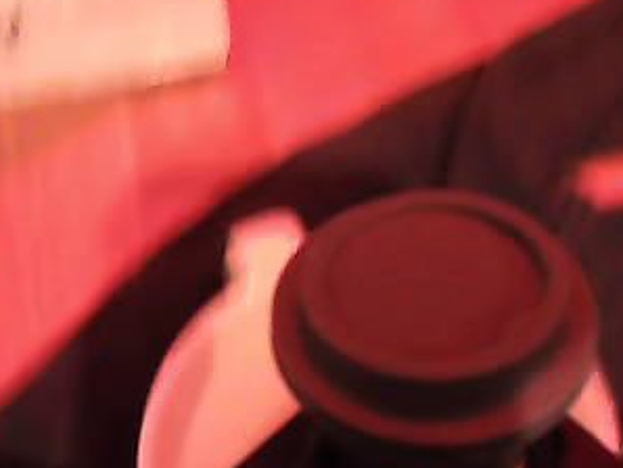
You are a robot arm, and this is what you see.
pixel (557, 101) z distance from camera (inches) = 11.6
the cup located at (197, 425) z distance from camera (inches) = 6.9
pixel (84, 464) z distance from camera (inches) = 8.9
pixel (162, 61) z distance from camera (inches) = 13.0
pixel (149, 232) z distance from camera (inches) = 11.7
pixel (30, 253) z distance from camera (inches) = 11.5
